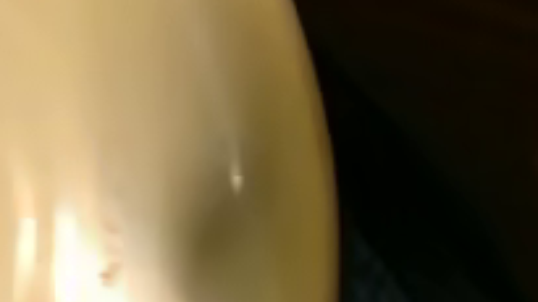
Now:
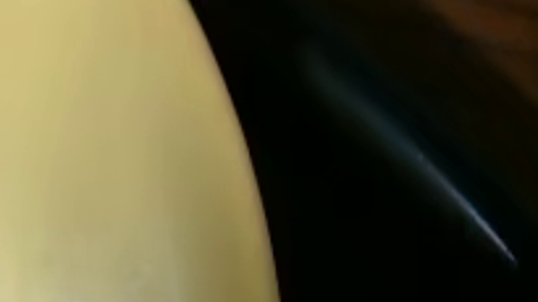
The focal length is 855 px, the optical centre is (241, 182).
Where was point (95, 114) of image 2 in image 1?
[124, 92]
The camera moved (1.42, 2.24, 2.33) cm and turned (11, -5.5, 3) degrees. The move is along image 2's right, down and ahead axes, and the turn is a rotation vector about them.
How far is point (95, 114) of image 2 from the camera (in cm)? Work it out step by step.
Match in image 1: (124, 92)
Lens distortion: small
With the camera's turn undone = (124, 92) rotated by (-11, 5.5, -3) degrees = (207, 261)
Parallax in y = 261 − 114 = 147 px
Pixels from centre = 261 − 182 = 79 px
Depth = (focal length × move down − pixels from centre × move ahead) ÷ parallax = (855 × 2.24 − 79 × 2.33) ÷ 147 = (1915.2 − 184.07) ÷ 147 = 1731.13 ÷ 147 = 11.8 cm
